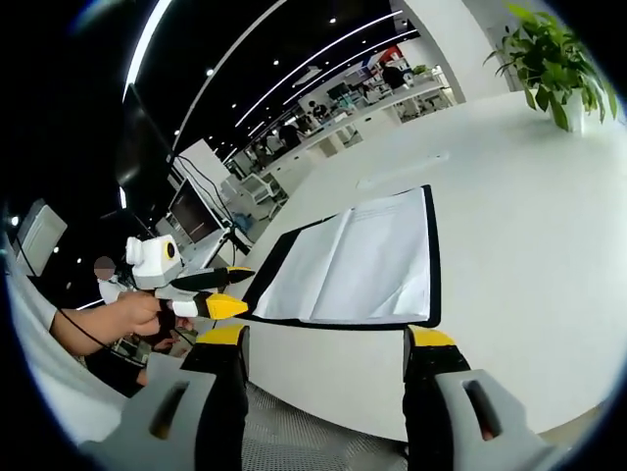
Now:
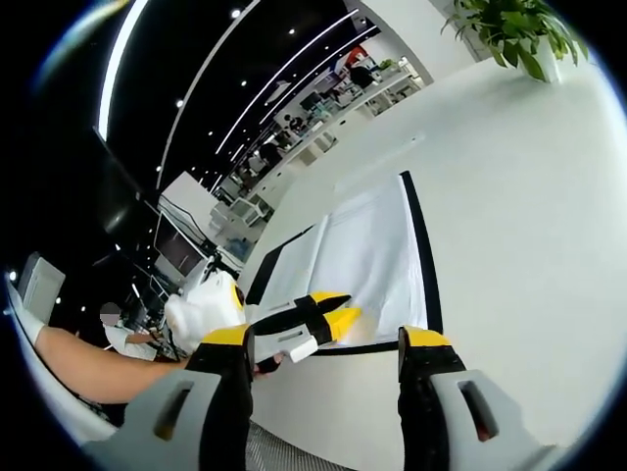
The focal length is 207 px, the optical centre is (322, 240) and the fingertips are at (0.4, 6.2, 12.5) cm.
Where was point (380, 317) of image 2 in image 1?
[397, 302]
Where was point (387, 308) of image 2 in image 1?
[404, 296]
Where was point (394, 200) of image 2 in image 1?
[414, 209]
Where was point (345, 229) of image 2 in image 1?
[367, 225]
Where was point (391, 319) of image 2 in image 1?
[405, 305]
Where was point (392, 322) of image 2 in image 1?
[407, 308]
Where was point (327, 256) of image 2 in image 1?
[348, 246]
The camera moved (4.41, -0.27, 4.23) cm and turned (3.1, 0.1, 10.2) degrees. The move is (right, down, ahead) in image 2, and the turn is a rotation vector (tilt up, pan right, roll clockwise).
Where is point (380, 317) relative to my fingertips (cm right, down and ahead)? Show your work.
Match in image 1: (397, 302)
Lens distortion: too large to triangulate
Depth ≈ 19.9 cm
Right of the camera ≈ 6.1 cm
Down from the camera ≈ 8.1 cm
From the fingertips = (right, down, depth) - fingertips = (6.1, 8.1, 19.9) - (0.4, 6.2, 12.5) = (5.7, 1.9, 7.4) cm
Between the fingers? no
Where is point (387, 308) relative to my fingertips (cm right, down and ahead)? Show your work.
Match in image 1: (404, 296)
Lens distortion: too large to triangulate
Depth ≈ 20.1 cm
Right of the camera ≈ 6.8 cm
Down from the camera ≈ 7.2 cm
From the fingertips = (right, down, depth) - fingertips = (6.8, 7.2, 20.1) - (0.4, 6.2, 12.5) = (6.4, 1.0, 7.6) cm
Between the fingers? no
